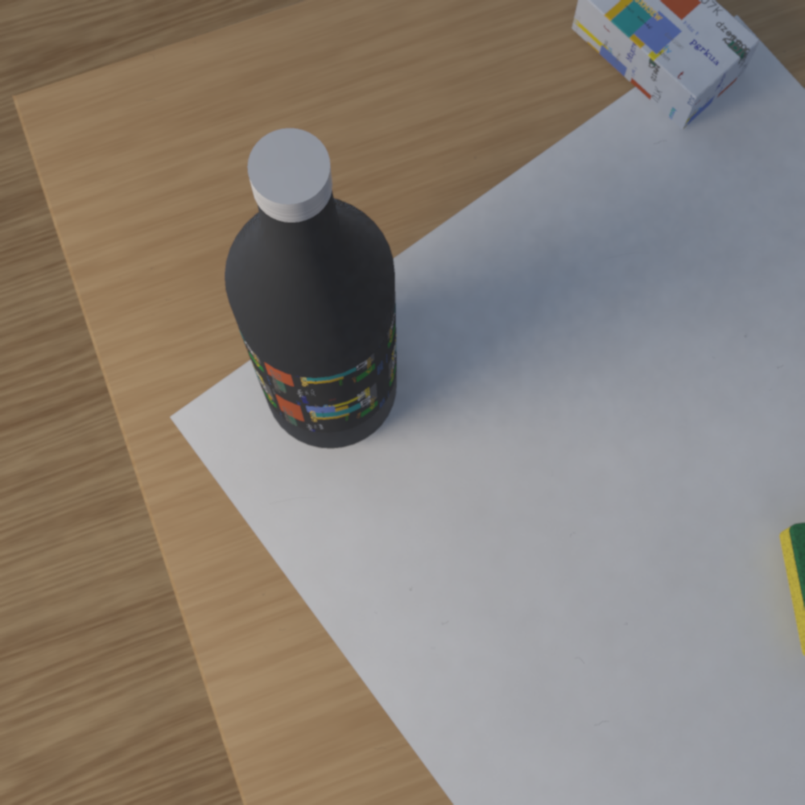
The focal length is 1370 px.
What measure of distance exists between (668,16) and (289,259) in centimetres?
36.6

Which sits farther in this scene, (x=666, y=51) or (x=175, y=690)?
(x=175, y=690)

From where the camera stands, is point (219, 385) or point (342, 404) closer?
point (342, 404)

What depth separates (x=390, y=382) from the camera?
0.730 metres

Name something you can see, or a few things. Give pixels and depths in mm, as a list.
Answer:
- bottle (314,297): 571 mm

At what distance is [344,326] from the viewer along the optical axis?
591mm

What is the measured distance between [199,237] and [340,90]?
0.414 ft

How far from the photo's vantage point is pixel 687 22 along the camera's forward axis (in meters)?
0.802

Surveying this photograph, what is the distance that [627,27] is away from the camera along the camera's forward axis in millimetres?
801

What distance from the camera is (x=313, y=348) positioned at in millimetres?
597

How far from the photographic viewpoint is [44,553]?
1.415m

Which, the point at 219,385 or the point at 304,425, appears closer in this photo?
the point at 304,425

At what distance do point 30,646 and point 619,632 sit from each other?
817 millimetres

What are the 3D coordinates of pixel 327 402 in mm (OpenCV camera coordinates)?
(-37, 0, 679)

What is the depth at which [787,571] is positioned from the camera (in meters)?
0.758

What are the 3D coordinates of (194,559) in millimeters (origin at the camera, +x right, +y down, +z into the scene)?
(-116, 88, 765)

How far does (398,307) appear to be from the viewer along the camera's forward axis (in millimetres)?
802

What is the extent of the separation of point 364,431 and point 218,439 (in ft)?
0.282
